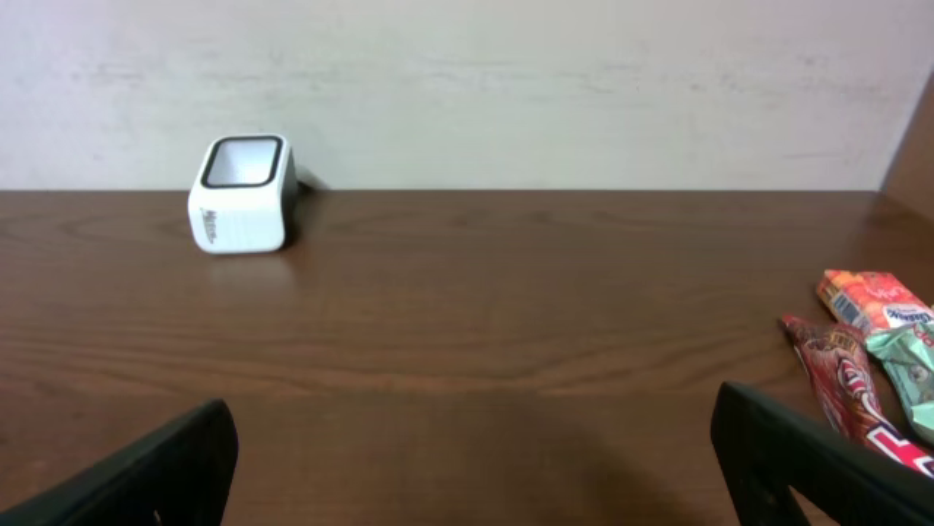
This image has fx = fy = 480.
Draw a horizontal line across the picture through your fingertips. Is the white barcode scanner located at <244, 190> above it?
yep
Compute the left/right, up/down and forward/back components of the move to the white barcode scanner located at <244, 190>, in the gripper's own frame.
21.4 centimeters to the left, then 5.6 centimeters down, then 37.0 centimeters forward
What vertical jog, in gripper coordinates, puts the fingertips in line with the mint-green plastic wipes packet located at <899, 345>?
11.9 centimeters down
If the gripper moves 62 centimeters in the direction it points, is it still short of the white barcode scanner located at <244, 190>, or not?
nope
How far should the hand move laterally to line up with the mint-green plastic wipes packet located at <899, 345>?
30.5 centimeters to the right
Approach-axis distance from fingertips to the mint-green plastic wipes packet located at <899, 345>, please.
approximately 20.5 centimeters
